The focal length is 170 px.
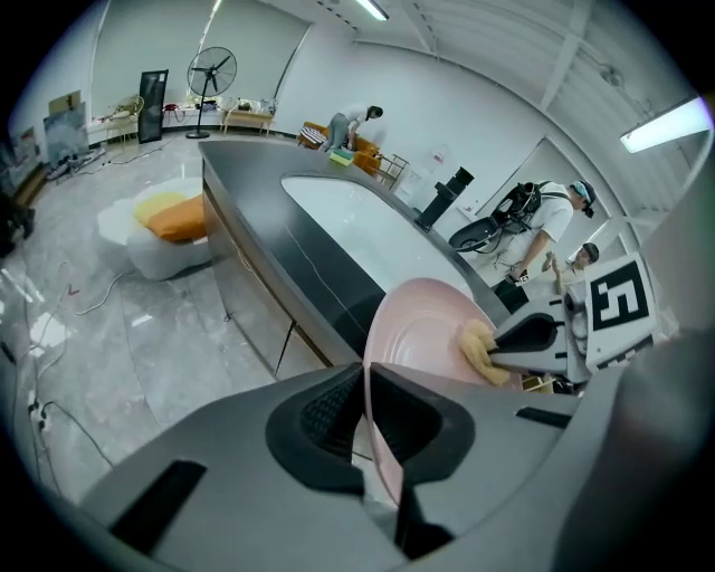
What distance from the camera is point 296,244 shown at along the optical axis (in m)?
0.17

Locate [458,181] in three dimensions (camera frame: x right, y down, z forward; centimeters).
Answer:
(23.7, -24.4, 33.5)

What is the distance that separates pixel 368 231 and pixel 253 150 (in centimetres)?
33.7

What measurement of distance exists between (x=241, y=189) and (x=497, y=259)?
4.993 ft

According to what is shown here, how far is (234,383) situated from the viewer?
0.53 meters

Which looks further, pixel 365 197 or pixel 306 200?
pixel 365 197

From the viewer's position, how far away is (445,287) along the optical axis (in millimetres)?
180

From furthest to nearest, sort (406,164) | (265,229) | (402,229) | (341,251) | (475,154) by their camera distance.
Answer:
1. (406,164)
2. (475,154)
3. (402,229)
4. (341,251)
5. (265,229)

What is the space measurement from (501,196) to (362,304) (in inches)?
111.54

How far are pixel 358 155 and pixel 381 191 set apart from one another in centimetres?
234.1

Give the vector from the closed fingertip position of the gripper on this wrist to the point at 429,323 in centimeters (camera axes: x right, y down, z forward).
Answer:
(6.7, -1.0, 6.1)

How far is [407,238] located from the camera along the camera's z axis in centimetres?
42.3

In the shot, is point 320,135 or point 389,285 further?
point 320,135

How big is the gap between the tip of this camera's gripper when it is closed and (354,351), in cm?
2.8

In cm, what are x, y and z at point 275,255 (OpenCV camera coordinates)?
(-7.9, -2.6, 14.8)

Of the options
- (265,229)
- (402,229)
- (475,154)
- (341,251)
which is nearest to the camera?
(265,229)

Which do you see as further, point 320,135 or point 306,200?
point 320,135

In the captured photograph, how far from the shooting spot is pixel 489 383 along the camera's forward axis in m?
0.15

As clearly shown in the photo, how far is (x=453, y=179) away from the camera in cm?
34.2

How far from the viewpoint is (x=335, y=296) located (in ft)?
0.50

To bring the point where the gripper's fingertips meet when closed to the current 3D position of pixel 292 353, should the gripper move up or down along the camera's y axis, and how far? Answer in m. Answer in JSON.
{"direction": "down", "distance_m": 0.066}

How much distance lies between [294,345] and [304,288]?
0.14 metres

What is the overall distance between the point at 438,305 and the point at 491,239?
1.34 metres

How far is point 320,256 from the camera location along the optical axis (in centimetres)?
17.4

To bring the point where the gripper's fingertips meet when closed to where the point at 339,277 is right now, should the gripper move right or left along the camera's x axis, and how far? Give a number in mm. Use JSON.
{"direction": "left", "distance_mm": 29}

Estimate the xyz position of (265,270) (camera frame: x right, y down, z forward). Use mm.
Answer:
(-105, -13, 172)

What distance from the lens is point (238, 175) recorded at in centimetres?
19.1
